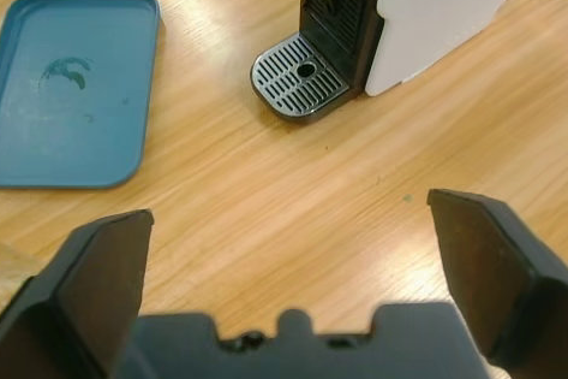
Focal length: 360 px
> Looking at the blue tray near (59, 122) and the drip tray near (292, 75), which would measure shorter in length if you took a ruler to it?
the drip tray
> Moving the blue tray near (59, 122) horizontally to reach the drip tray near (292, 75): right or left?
right
